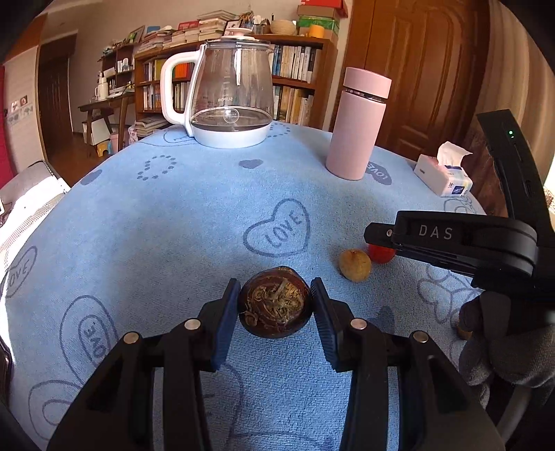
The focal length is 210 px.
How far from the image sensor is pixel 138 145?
28.4 cm

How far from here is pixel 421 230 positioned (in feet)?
0.301

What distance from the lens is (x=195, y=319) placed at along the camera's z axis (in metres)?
0.076

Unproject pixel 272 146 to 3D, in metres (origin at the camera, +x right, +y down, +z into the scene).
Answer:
(-0.004, -0.138, 0.341)

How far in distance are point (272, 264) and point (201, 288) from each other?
59mm

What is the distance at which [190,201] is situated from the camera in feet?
0.686

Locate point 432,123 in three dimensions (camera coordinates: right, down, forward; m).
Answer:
(0.891, -0.599, 0.857)

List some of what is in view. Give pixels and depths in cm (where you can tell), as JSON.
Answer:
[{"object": "dark brown water chestnut", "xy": [274, 302]}, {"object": "tan longan", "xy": [355, 265], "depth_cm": 15.7}]

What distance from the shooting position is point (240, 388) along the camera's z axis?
98 mm

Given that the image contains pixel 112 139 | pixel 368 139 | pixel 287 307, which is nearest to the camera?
pixel 287 307

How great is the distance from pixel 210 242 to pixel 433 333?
214 mm

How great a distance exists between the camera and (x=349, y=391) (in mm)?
101

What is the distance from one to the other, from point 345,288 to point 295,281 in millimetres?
72

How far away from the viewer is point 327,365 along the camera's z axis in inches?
4.52

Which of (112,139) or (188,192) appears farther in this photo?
(112,139)

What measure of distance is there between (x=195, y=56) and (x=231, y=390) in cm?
39.9

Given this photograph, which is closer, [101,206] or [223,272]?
[223,272]

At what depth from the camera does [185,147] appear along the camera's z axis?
11.68 inches
